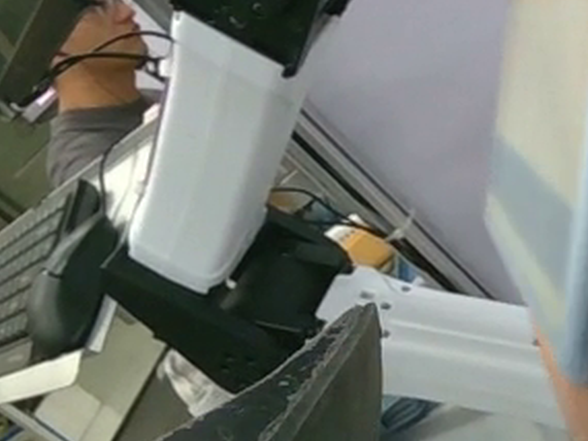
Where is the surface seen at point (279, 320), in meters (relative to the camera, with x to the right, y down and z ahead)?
(-0.006, 0.054, 0.501)

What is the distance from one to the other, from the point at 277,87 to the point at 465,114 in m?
0.37

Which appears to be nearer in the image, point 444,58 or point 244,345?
point 244,345

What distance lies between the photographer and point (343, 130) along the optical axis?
79.4cm

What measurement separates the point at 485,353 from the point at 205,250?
153 millimetres

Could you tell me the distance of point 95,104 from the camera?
1564mm

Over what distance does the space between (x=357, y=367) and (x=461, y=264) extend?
0.72 m

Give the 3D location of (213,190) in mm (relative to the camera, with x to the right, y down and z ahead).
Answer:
(-36, -14, 449)

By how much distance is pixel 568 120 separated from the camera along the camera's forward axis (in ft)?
0.43

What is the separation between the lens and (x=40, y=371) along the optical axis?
0.65 m

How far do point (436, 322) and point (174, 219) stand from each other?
0.14 metres

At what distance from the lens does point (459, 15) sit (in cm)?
69.3

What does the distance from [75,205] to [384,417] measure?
390 millimetres

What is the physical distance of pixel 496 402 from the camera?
474 mm

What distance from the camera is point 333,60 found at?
758 millimetres

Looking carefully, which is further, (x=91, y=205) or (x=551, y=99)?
(x=91, y=205)

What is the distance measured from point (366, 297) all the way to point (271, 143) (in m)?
0.11

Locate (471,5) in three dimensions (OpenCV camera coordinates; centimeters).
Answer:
(13.8, -16.8, 68.5)

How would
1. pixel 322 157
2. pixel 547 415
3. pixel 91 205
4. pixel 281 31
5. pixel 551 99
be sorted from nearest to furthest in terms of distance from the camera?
1. pixel 551 99
2. pixel 281 31
3. pixel 547 415
4. pixel 91 205
5. pixel 322 157

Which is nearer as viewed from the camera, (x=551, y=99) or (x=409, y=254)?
(x=551, y=99)

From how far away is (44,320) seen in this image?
24.68 inches

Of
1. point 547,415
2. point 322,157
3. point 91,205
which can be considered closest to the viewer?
point 547,415

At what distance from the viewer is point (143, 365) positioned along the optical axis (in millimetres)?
4750
